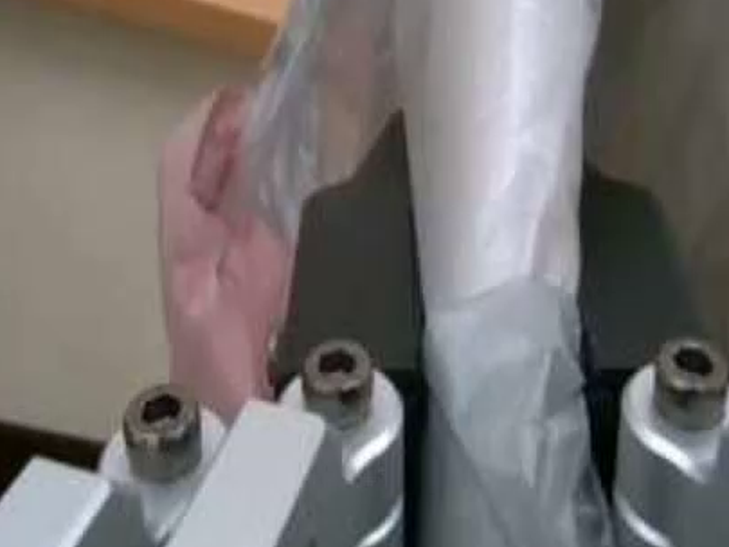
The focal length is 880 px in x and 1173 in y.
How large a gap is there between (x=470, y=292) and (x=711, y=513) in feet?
0.102

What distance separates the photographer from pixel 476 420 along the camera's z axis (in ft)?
0.320

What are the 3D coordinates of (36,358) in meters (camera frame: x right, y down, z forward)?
(-0.143, 0.027, 0.393)

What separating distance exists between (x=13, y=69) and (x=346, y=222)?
27.0cm

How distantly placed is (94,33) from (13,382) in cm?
12.7

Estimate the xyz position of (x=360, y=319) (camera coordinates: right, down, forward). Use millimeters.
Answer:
(0, 4, 109)

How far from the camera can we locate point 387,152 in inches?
5.13

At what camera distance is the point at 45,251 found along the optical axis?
0.376 metres

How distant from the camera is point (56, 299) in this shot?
384 mm

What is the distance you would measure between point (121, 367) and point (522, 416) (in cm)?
32.4

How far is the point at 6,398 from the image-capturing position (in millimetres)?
399

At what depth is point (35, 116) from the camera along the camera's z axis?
355 mm

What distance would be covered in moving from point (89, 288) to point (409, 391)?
305 millimetres

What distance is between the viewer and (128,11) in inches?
13.00

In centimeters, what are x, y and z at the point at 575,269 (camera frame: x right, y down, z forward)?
(2.6, -0.1, 10.8)

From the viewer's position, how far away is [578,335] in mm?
104

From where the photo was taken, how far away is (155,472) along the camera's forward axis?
0.094 meters
